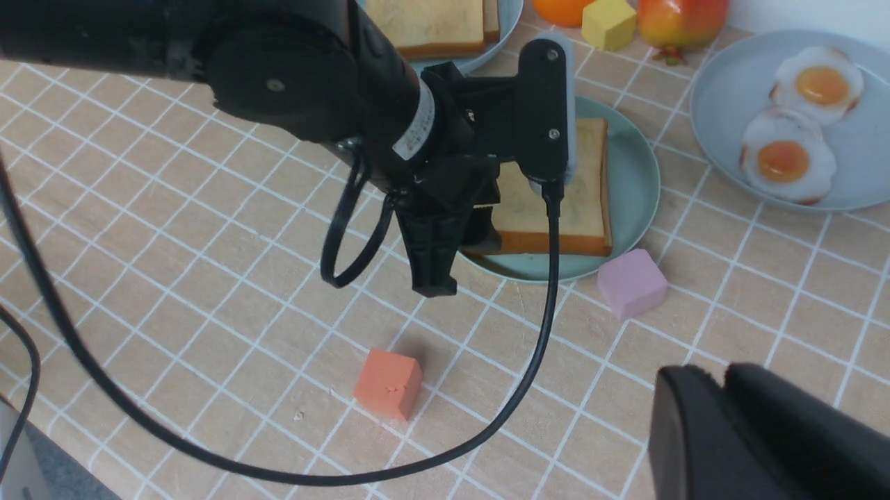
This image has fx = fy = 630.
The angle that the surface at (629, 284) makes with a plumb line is 87°.
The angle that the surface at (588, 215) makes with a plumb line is 86°.
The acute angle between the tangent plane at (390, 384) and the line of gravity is 84°.
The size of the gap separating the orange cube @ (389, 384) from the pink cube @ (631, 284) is 0.142m.
